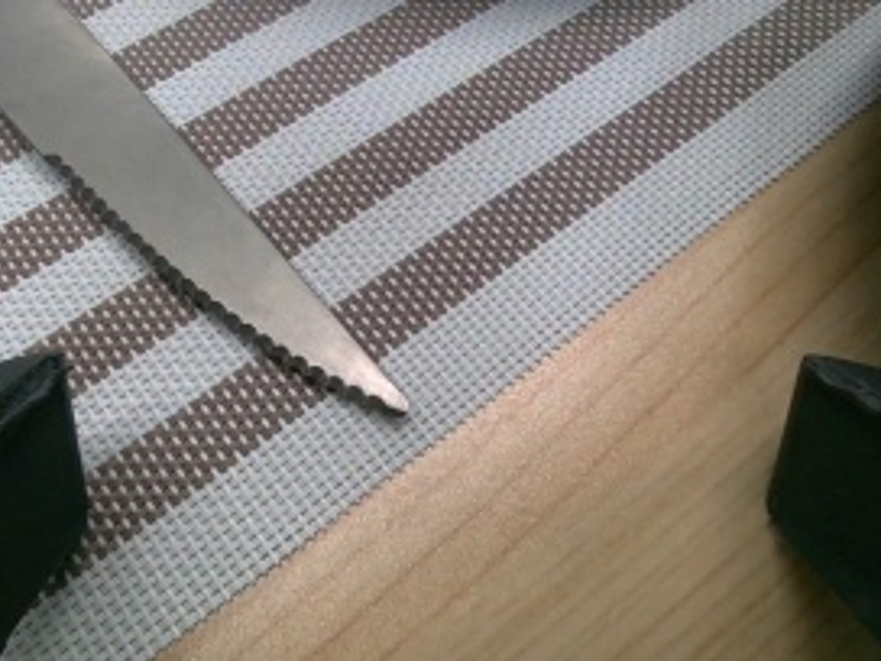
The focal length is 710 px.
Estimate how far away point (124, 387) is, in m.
0.102
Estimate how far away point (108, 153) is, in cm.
11.6
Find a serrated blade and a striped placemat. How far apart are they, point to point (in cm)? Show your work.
Serrated blade: at (50, 76), depth ≈ 12.4 cm
Striped placemat: at (480, 153), depth ≈ 11.9 cm
Gap in the image plane ≈ 7.7 cm
Depth gap = 12.4 - 11.9 = 0.5 cm
Straight-line distance = √(gap in the image plane² + depth gap²) = √(7.7² + 0.5²) = 7.7 cm
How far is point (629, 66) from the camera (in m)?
0.127
